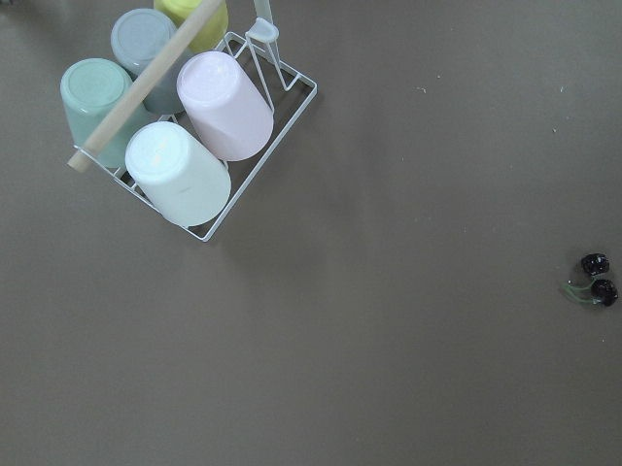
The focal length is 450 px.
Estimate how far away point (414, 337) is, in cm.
48.4
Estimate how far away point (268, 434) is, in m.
0.468
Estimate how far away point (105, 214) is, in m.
0.516
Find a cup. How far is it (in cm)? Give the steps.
Position in the image: (182, 179)
Endpoints: (136, 133), (217, 213)
Size in the image = √((217 − 136)² + (213 − 133)²) = 114 px
Real size ≈ 10.0 cm
Distance from the camera = focal length × real size ÷ size in the image = 450 × 10.0 ÷ 114 = 39.5 cm
